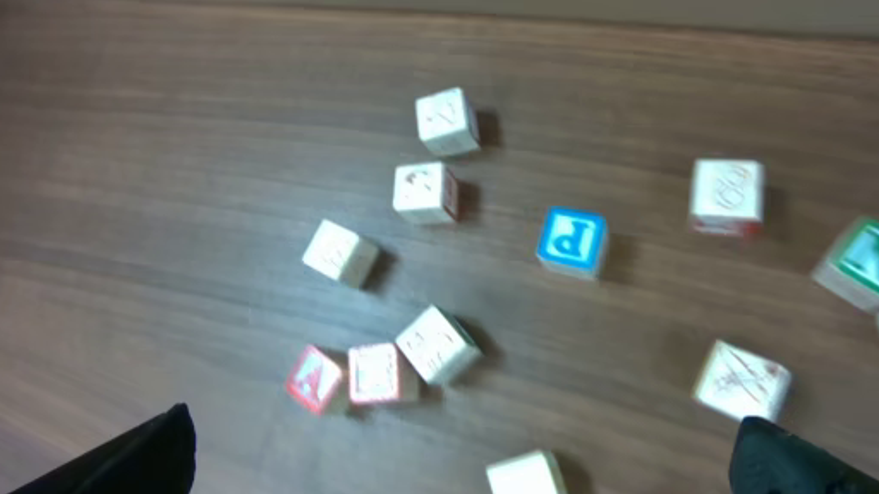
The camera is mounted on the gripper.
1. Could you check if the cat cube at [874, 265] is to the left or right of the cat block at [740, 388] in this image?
right
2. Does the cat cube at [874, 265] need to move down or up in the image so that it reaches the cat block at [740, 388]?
down
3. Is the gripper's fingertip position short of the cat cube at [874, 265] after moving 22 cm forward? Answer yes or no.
no
